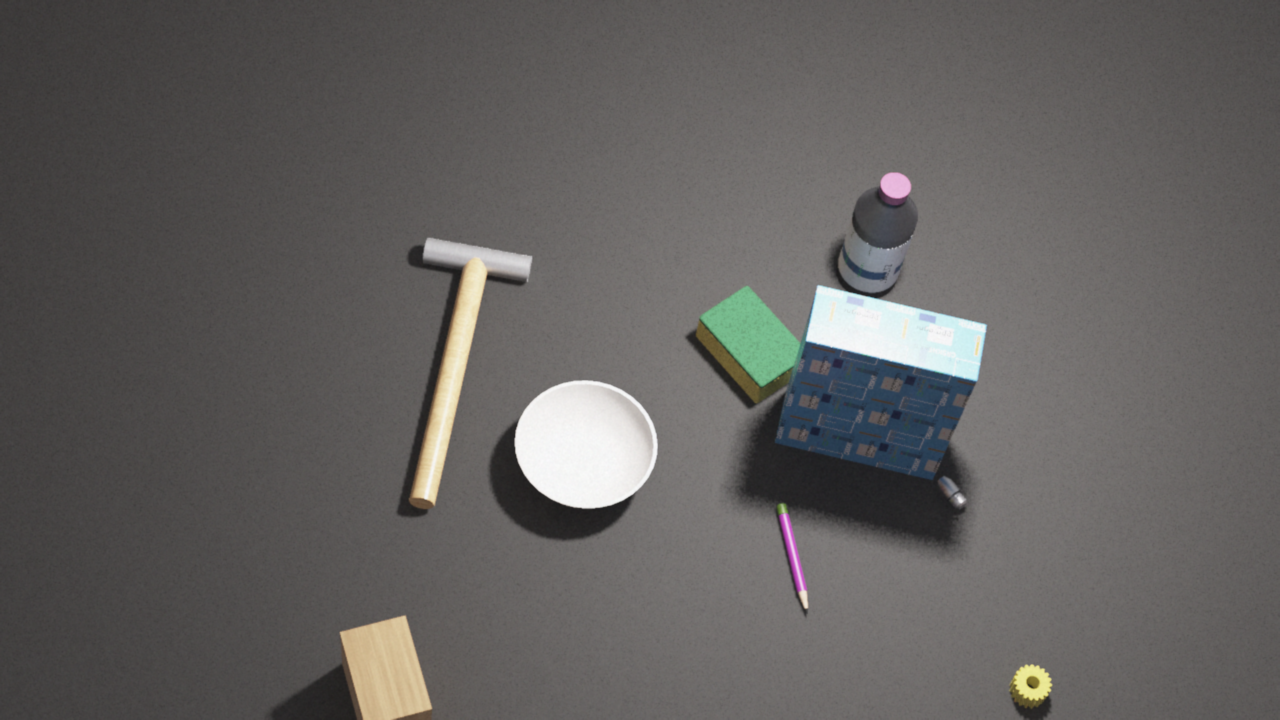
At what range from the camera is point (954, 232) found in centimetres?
248.3

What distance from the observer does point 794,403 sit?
226.1 cm

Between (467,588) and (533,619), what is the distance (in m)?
0.071

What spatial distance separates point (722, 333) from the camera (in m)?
2.351

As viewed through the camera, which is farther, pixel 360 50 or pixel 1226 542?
pixel 360 50

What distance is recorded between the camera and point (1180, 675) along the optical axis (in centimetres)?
225.4

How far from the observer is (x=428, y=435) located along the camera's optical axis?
228.4 centimetres

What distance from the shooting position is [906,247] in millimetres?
2364

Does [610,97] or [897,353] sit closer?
[897,353]

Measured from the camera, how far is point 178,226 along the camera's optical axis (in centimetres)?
240.2

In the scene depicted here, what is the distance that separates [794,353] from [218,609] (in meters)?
0.629

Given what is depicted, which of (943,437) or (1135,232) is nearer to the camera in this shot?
(943,437)

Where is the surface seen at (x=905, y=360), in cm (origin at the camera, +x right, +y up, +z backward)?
(24.8, 0.0, -215.4)

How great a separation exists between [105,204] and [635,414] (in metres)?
0.604

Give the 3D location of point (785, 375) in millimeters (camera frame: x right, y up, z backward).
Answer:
(148, -16, -2348)

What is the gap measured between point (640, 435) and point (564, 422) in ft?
0.260

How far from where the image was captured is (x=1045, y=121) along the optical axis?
8.417 feet
